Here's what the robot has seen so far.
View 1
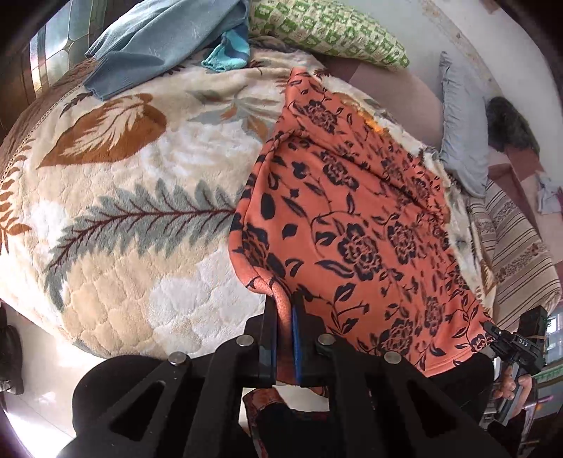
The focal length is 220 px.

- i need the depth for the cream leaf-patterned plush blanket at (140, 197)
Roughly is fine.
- 16 centimeters
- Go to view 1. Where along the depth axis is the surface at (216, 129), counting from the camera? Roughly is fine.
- 23 centimeters
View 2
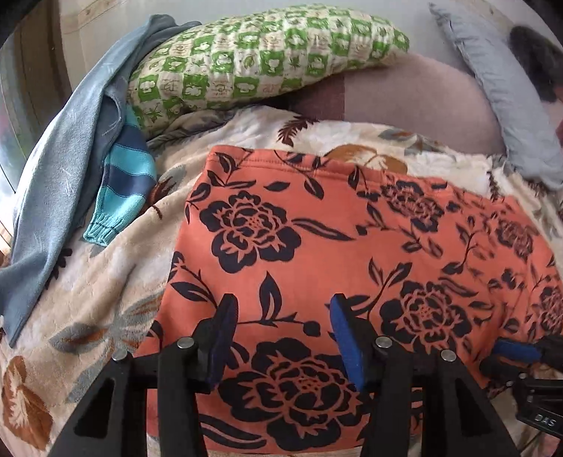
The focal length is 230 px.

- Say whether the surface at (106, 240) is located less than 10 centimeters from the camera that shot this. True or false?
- false
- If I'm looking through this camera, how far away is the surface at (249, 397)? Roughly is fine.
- 10 centimeters
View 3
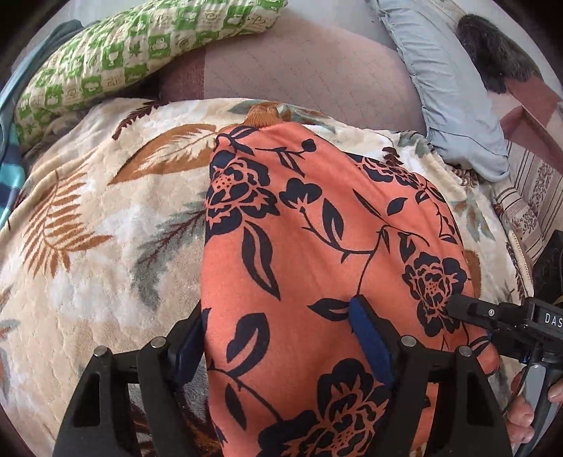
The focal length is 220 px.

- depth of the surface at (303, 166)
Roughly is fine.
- 15 centimeters
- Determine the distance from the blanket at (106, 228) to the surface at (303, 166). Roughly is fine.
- 18 centimeters
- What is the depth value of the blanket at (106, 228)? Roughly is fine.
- 15 centimeters
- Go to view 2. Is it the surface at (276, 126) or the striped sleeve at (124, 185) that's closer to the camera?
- the striped sleeve at (124, 185)
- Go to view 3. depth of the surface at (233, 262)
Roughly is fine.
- 10 centimeters
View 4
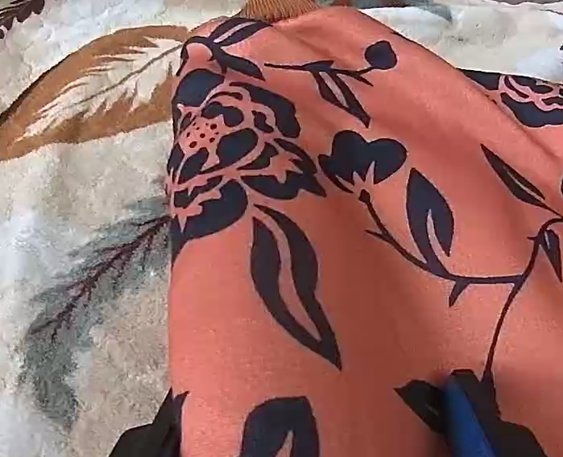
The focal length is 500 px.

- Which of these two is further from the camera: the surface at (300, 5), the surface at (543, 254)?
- the surface at (300, 5)
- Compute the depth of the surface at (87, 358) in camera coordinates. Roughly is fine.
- 16 centimeters
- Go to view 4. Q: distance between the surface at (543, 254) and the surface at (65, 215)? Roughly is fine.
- 19 centimeters
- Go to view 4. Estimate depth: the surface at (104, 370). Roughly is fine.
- 16 centimeters
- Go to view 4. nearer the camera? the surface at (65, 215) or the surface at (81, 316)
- the surface at (81, 316)
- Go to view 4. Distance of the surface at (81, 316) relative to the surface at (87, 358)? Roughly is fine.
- 2 centimeters
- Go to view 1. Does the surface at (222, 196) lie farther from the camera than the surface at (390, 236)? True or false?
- false
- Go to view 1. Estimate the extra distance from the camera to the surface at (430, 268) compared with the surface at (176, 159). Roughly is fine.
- 13 centimeters
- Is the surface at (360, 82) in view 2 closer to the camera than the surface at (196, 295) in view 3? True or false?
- false
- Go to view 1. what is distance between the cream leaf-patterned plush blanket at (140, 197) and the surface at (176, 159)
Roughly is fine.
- 5 centimeters
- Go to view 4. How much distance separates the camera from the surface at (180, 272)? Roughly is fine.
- 11 centimeters
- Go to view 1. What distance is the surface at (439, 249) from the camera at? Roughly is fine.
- 37 centimeters
